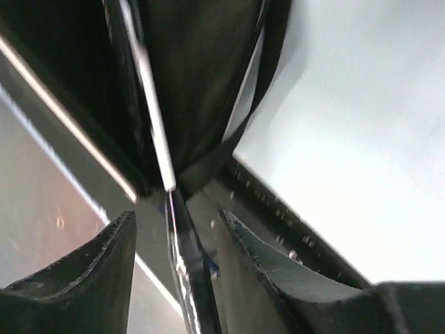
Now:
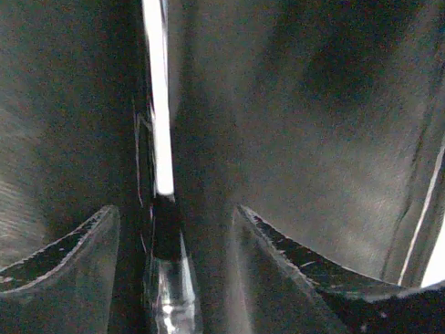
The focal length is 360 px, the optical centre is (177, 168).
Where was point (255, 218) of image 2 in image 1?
on the gripper
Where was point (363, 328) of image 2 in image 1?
on the gripper
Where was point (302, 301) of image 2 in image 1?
on the gripper
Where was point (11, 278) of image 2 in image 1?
on the gripper
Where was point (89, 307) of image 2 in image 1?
on the gripper
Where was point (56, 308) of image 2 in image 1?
on the gripper
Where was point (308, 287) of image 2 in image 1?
on the gripper
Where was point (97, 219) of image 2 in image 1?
on the gripper
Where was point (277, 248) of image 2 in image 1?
on the gripper
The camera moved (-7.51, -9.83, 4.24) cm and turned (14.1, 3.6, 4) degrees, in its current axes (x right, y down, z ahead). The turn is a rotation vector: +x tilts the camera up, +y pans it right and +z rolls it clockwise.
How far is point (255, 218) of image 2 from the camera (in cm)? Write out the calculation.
In image 1: it moves with the camera, so can't triangulate
Depth ≈ 12.7 cm
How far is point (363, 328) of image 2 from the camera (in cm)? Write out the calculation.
In image 1: it moves with the camera, so can't triangulate
Depth ≈ 5.1 cm
